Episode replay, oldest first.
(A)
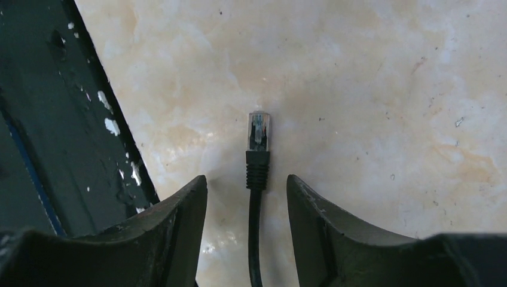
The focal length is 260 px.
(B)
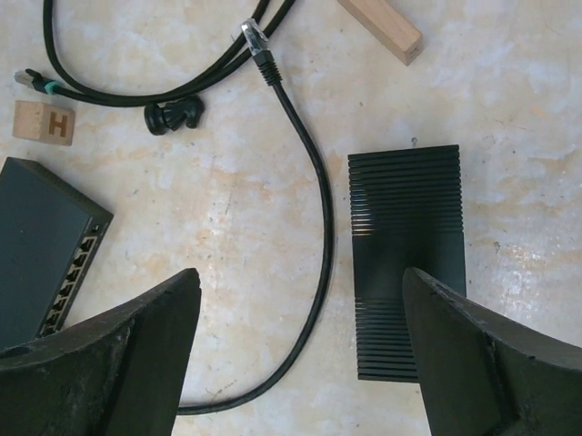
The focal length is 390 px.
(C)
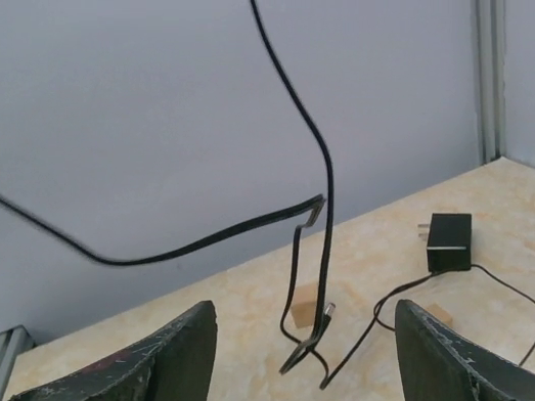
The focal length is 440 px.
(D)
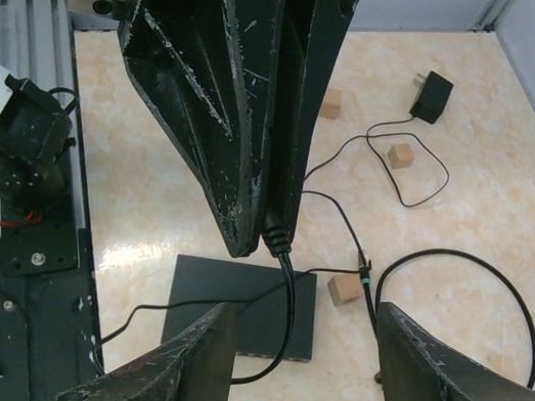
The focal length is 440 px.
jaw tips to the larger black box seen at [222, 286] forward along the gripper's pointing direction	201 millimetres
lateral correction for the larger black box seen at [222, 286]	left
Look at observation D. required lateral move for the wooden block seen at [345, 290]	right
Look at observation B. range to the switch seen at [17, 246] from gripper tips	295 millimetres
